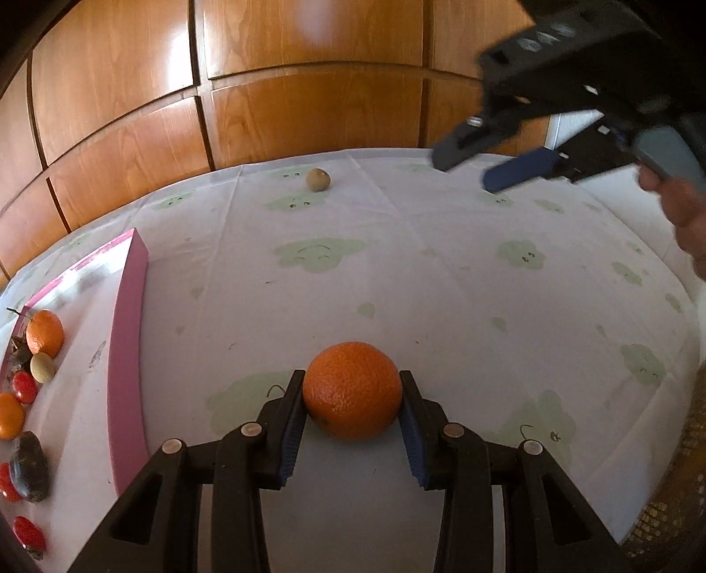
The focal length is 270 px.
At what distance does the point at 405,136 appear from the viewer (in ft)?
1.376

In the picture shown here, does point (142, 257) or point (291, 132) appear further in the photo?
point (291, 132)

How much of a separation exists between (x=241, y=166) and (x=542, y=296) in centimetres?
42.3

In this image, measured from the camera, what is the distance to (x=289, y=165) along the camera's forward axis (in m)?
0.341

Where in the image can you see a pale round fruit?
(42, 368)

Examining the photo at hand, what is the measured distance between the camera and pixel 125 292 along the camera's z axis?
12.7 centimetres

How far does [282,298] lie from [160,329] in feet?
0.278

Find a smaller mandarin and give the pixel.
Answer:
(10,415)

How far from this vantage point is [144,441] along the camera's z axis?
0.088 m

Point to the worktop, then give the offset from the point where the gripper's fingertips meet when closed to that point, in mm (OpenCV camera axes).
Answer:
(441, 282), offset (62, -51, 44)

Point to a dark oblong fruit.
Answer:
(30, 467)

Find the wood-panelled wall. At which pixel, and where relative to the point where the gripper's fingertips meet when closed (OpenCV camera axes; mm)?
[274,88], offset (-118, -376, 177)

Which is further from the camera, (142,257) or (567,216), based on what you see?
(567,216)

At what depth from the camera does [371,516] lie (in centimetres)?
8.1

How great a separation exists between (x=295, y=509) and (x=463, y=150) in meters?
0.175

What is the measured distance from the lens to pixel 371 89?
34.3cm

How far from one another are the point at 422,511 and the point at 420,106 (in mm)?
542

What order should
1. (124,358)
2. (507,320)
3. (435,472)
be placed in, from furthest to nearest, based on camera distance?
(507,320) → (124,358) → (435,472)

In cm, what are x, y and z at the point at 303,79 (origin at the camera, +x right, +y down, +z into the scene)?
(-7.4, -35.7, 30.8)

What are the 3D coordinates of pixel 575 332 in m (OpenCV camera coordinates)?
(0.157, 0.017, 0.140)

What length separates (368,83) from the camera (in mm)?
335

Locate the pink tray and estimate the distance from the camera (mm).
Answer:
(128, 353), 108 mm

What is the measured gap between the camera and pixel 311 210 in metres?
0.245
